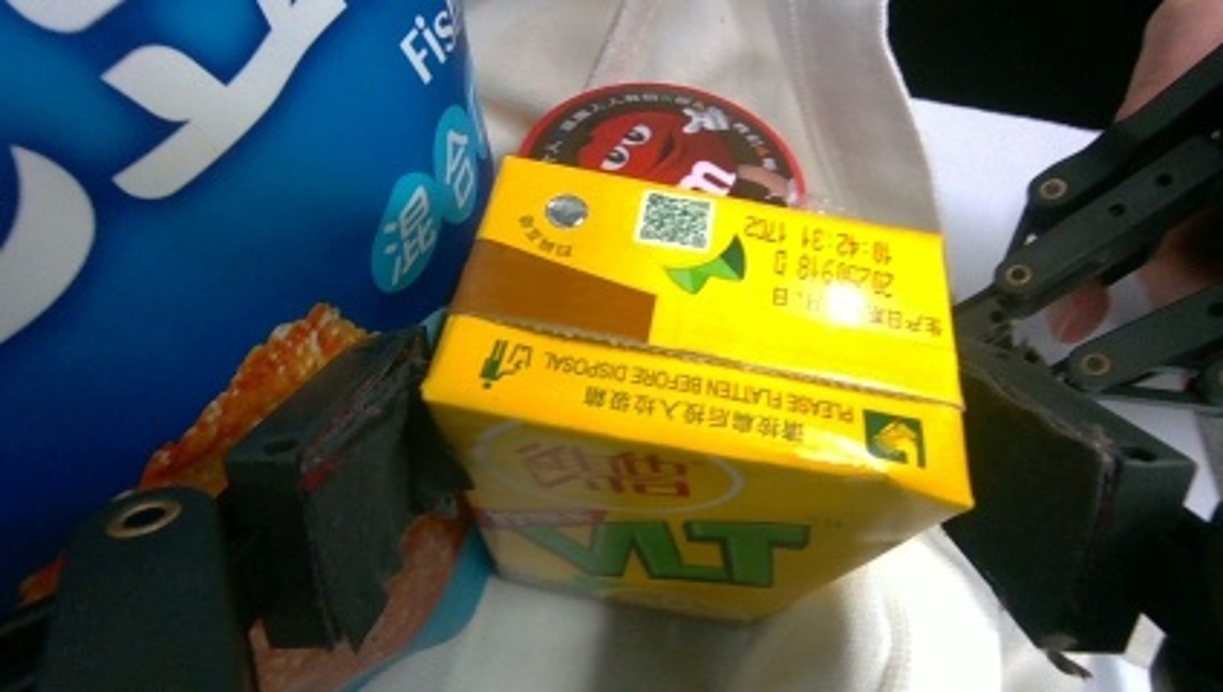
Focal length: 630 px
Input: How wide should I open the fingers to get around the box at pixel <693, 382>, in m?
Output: Just about 0.059 metres.
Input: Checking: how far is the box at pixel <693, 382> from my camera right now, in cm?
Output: About 7.4 centimetres from the camera.
